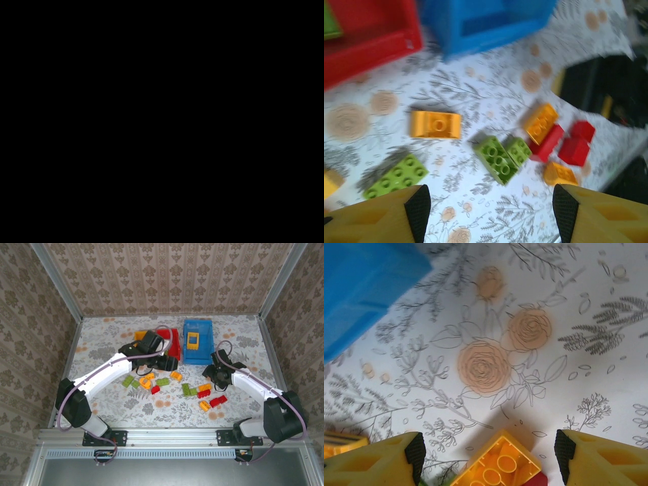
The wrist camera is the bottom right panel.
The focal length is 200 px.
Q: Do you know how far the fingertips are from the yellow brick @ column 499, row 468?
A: It's 2.0 in.
